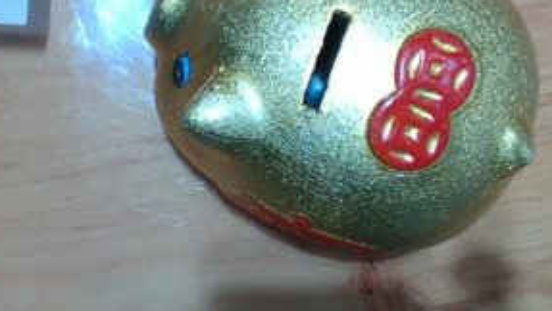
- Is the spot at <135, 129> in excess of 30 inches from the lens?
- nope
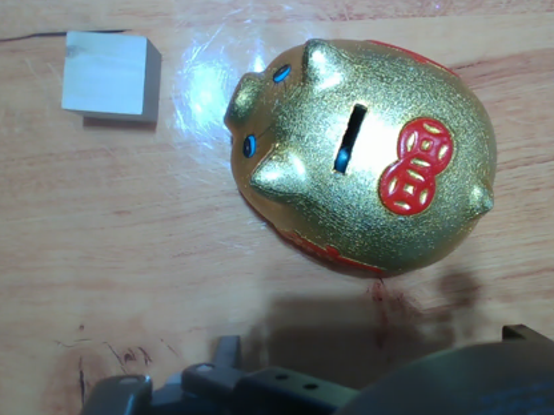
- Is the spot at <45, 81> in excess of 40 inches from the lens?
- nope
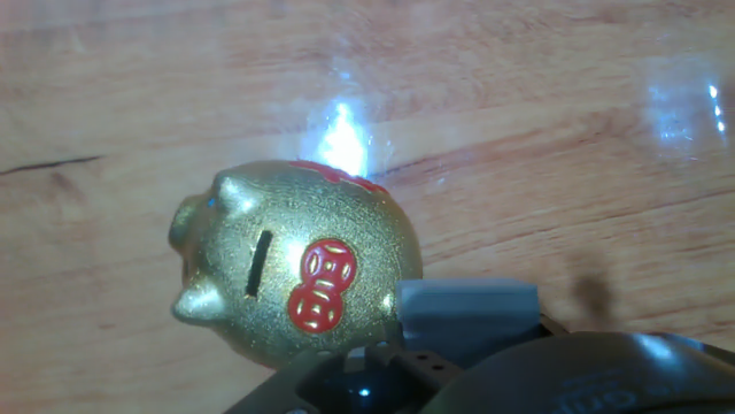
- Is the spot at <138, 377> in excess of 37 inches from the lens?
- nope
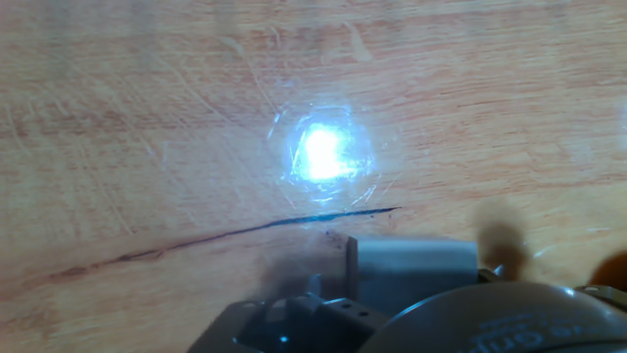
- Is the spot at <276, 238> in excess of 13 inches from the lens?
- nope
